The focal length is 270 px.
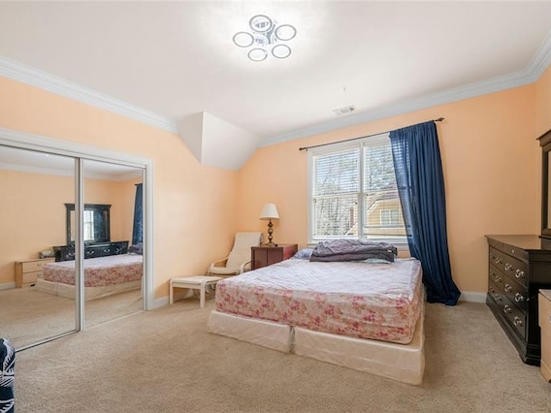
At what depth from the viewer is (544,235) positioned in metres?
2.81

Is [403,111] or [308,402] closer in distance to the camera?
[308,402]

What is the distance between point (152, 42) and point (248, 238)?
11.2 ft

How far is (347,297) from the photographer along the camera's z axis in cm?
217

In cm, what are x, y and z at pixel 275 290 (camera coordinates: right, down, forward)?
(1, 77, 246)

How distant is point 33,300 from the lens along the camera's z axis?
2858mm

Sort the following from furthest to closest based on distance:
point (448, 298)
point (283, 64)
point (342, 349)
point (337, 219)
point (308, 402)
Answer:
point (337, 219), point (448, 298), point (283, 64), point (342, 349), point (308, 402)

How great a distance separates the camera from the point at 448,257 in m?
3.46

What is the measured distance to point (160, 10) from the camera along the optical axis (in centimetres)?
199

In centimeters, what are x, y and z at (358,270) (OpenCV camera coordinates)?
(98, 75, 315)

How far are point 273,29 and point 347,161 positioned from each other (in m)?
2.59

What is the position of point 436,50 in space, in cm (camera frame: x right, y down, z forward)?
(154, -149, 255)

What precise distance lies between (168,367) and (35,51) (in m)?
3.00

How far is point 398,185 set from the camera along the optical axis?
380cm

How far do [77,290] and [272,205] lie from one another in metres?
2.95

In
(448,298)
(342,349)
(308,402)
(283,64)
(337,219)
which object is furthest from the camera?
(337,219)

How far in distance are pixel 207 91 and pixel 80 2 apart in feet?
4.87

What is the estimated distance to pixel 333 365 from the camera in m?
2.11

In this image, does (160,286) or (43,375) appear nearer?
(43,375)

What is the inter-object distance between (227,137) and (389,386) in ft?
13.0

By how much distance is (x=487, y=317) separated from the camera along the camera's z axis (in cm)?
292

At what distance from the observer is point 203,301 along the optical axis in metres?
3.65

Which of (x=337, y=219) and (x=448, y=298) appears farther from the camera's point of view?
(x=337, y=219)
